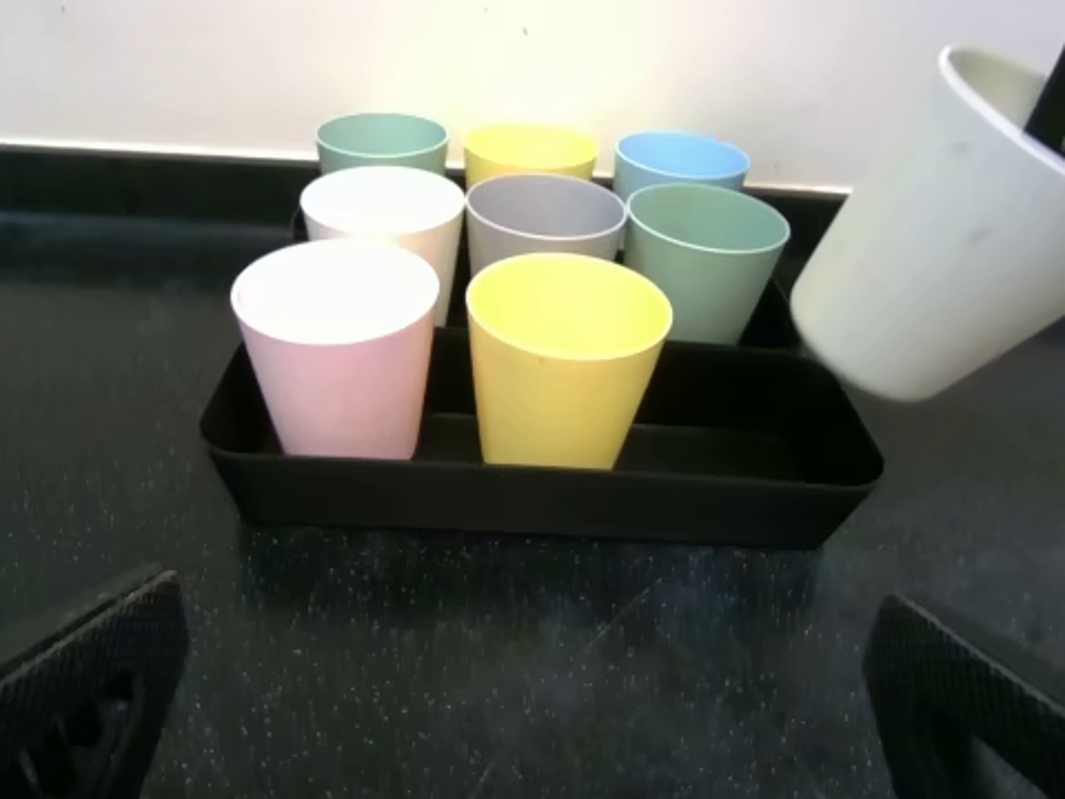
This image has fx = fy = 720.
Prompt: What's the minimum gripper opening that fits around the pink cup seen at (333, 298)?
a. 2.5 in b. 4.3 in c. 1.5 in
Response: a

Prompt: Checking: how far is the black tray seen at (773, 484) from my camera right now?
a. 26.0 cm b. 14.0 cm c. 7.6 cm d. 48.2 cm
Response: a

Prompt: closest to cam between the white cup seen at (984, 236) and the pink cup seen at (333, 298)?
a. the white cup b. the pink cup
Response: a

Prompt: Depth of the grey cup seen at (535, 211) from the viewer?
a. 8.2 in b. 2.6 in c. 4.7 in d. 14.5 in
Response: d

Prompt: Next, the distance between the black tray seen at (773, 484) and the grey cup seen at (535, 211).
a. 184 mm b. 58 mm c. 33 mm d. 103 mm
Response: a

